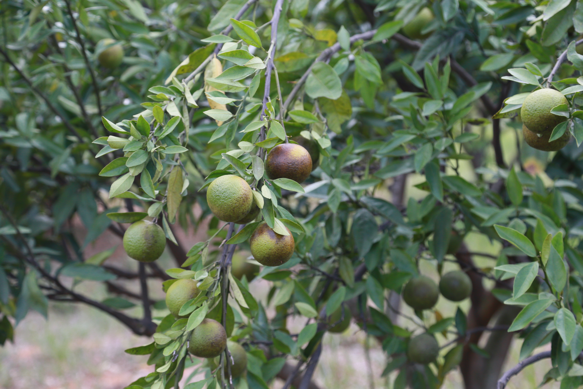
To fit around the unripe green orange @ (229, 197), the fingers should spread 6 centimetres.
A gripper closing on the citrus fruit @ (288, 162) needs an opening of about 6 centimetres.
